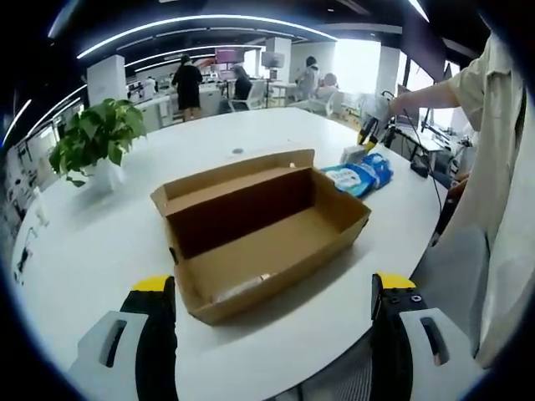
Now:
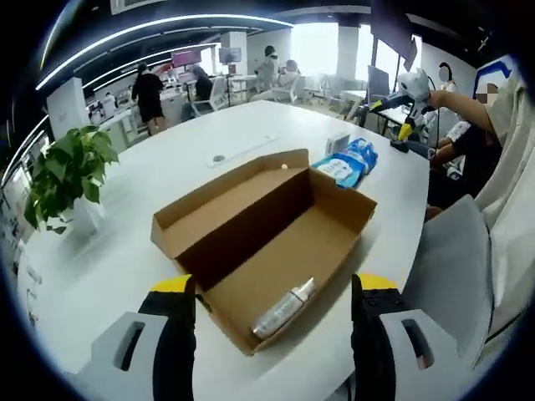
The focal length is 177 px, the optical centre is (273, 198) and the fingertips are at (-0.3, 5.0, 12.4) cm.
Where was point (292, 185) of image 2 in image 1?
[292, 180]
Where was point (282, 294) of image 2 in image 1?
[252, 277]
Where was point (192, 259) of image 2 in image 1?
[182, 222]
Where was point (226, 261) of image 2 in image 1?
[213, 236]
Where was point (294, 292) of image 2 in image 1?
[263, 278]
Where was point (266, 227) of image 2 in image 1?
[259, 214]
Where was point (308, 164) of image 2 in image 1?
[311, 164]
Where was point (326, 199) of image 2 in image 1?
[325, 201]
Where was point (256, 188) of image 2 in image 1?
[259, 177]
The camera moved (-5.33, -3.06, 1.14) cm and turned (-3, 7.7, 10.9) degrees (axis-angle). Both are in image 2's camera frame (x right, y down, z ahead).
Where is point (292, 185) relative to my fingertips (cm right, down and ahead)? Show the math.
In image 1: (292, 180)
Lens distortion: small
With the camera's turn undone = (292, 180) rotated by (3, -7.7, -10.9) degrees = (264, 170)
Shift in x = 264 - 292 = -28 px
Pixels from centre = 264 - 273 = -9 px
Depth = (focal length · move right - pixels from centre · move ahead) / shift = (177 · (-5.33) - (-9) · 1.14) / (-28) = (-943.41 - (-10.26)) / (-28) = -933.15 / (-28) = 33.3 cm
Right of the camera ≈ 3.5 cm
Down from the camera ≈ -2.6 cm
From the fingertips = (right, down, depth) - fingertips = (3.5, -2.6, 33.3) - (-0.3, 5.0, 12.4) = (3.8, -7.6, 20.9) cm
Would closing now pinch that exact spot? no
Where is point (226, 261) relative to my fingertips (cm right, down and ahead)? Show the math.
In image 1: (213, 236)
Lens distortion: small
With the camera's turn undone = (213, 236) rotated by (3, -7.7, -10.9) degrees = (194, 242)
Shift in x = 194 - 226 = -32 px
Pixels from centre = 194 - 273 = -79 px
Depth = (focal length · move right - pixels from centre · move ahead) / shift = (177 · (-5.33) - (-79) · 1.14) / (-32) = (-943.41 - (-90.06)) / (-32) = -853.35 / (-32) = 26.7 cm
Right of the camera ≈ -7.8 cm
Down from the camera ≈ 10.3 cm
From the fingertips = (right, down, depth) - fingertips = (-7.8, 10.3, 26.7) - (-0.3, 5.0, 12.4) = (-7.5, 5.3, 14.3) cm
Would closing now pinch that exact spot? no
